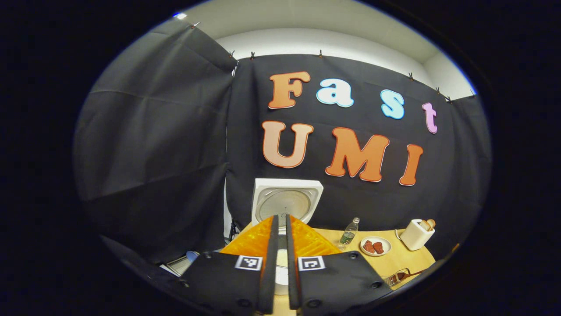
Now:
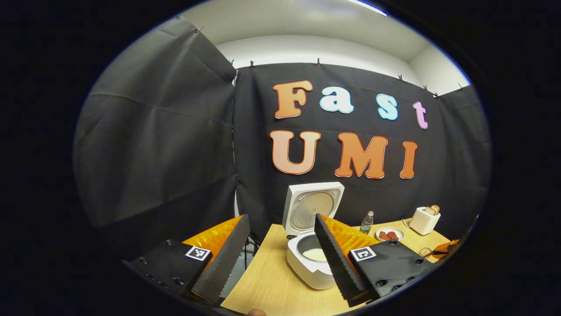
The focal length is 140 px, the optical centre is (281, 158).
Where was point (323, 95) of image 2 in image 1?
[321, 86]
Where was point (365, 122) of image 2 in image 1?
[365, 118]
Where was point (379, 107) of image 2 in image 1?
[383, 103]
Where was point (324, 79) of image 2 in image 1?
[324, 71]
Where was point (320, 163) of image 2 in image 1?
[311, 158]
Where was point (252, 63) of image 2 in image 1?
[253, 54]
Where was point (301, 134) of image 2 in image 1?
[293, 126]
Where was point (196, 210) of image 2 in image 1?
[179, 195]
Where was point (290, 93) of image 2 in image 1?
[286, 83]
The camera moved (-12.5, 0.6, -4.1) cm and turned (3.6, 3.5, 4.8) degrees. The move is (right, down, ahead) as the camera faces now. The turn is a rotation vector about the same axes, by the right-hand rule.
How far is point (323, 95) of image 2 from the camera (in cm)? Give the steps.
Same point in image 1: (321, 86)
Lens distortion: too large to triangulate
Estimated depth ≈ 88.1 cm
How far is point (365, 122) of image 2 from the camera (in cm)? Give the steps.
Same point in image 1: (365, 118)
Lens distortion: too large to triangulate
Estimated depth ≈ 79.8 cm
